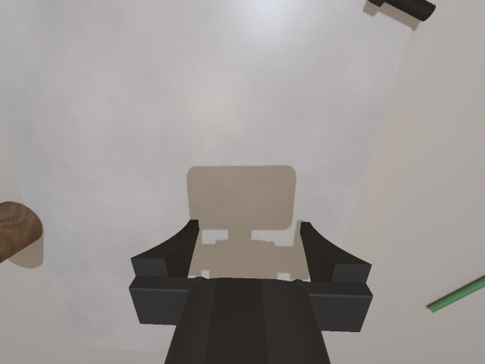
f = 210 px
How far does the bolt seen at [410, 7] lie from the point of view of this shot? Roughly is fine.
Answer: About 0.09 m.
Need depth of point [102, 350] from the camera. Roughly is fine.
Answer: About 0.19 m.
Where along the depth axis is point [202, 273], counting from the camera? Roughly is fine.
Answer: About 0.15 m.
Give me the depth of point [249, 130]. Roughly is fine.
Answer: About 0.11 m.
What is the Euclidean distance between the bolt seen at [410, 7] and point [258, 195]? Roughly is fine.
Answer: About 0.11 m.
